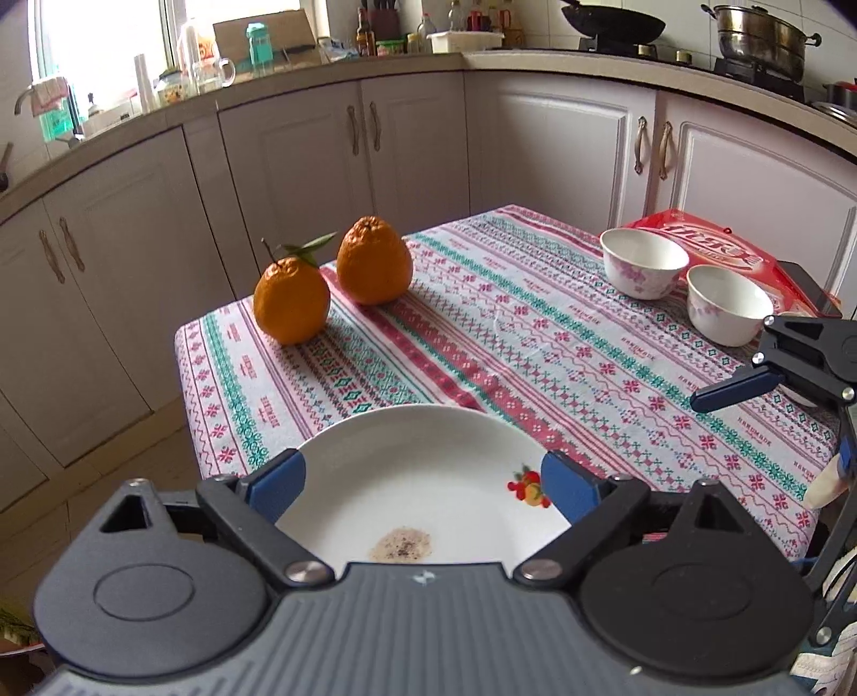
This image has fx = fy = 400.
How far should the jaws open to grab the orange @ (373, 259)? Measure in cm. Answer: 8.5
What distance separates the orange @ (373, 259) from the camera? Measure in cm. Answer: 38.2
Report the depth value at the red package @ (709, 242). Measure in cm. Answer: 55.0
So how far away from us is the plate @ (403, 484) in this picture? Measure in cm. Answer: 24.2
